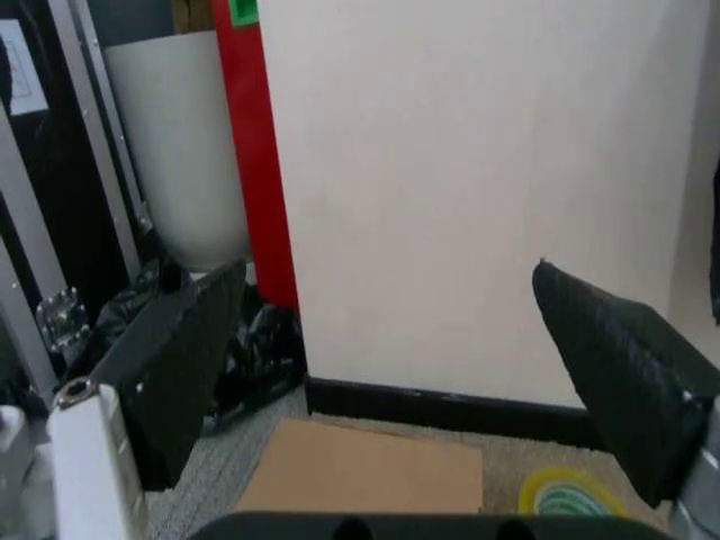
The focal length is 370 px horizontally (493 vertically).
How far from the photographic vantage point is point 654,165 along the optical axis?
15.33 inches

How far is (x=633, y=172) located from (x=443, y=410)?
13.28 inches

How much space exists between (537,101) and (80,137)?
74.7 centimetres

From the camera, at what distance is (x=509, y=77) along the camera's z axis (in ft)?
1.323

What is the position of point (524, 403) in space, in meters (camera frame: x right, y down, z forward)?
(0.237, 0.142, 0.522)

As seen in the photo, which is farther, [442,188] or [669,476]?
[442,188]

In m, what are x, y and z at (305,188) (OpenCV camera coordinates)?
(-0.075, -0.087, 0.513)

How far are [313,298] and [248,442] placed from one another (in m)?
0.220

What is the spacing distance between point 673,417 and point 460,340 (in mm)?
456

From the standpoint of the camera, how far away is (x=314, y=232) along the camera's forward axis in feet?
1.738

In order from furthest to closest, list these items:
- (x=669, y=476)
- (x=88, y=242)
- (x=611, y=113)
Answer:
1. (x=88, y=242)
2. (x=611, y=113)
3. (x=669, y=476)

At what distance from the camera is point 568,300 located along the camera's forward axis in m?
0.104

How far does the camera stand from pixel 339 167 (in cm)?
49.0

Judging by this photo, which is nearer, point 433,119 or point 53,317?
point 433,119

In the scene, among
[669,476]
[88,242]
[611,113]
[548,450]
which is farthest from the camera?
[88,242]

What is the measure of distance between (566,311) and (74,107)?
809 millimetres

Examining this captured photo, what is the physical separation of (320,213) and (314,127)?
8.8 cm

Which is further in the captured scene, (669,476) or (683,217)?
(683,217)

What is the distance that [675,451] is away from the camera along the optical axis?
0.073 m

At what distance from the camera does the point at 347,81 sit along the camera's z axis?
45.3 centimetres

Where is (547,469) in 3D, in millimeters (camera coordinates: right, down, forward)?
(240, 190, 465)

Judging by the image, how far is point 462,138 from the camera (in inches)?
17.14

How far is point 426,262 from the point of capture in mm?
496
